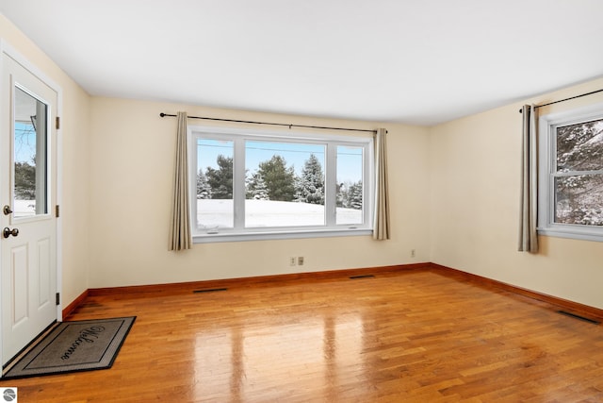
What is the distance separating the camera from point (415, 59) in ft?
9.62

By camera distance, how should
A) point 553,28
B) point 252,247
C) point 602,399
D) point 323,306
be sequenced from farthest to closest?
point 252,247 > point 323,306 > point 553,28 > point 602,399

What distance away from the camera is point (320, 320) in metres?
3.25

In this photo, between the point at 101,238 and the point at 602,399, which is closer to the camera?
the point at 602,399

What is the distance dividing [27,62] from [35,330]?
7.22ft

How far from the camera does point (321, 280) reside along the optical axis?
4.80 meters

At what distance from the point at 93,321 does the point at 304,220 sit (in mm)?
2979

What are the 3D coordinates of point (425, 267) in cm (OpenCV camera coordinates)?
(217, 115, 561)

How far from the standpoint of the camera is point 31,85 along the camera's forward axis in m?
2.60

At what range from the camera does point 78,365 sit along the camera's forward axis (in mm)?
2340

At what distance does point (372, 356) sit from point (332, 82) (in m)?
2.70

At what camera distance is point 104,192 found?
13.3 feet

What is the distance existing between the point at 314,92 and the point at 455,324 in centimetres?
293

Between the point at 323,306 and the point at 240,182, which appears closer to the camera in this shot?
the point at 323,306

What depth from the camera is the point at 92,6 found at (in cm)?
212

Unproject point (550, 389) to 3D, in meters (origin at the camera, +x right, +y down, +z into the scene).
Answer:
(1.63, 1.22, 2.09)

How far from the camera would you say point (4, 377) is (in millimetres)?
2156

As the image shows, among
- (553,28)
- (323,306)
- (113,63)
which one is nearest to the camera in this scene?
(553,28)

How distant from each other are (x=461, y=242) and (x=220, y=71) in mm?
4305

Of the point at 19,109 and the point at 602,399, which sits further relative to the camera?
the point at 19,109

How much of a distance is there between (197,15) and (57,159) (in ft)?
6.71

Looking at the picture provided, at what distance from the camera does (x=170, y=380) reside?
217 cm

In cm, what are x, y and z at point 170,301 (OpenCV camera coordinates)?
(-156, 119, 380)
